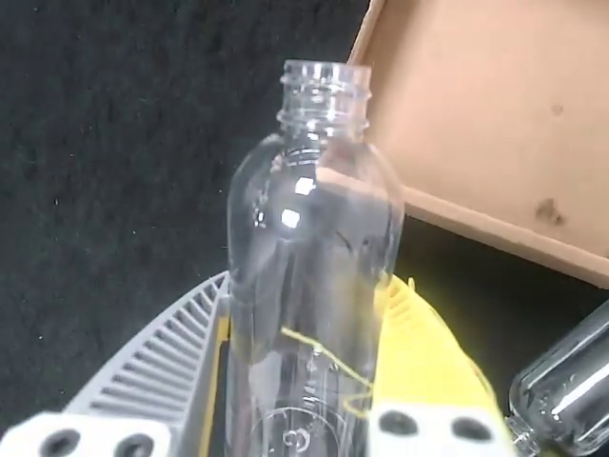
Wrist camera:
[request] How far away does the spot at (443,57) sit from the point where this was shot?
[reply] 222 millimetres.
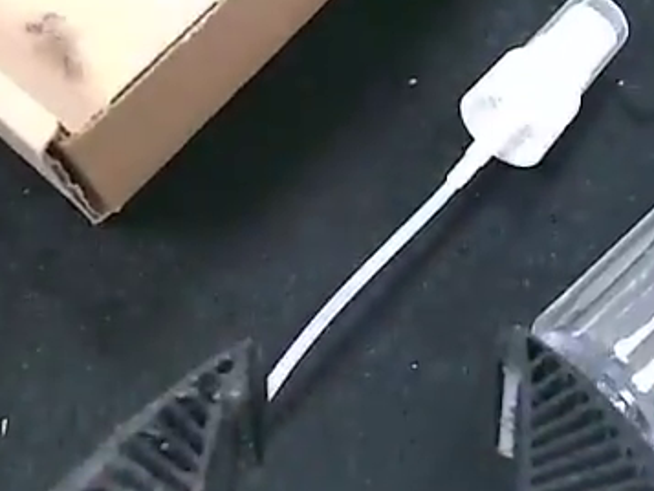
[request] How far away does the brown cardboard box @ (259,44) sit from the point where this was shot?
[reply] 195 millimetres.
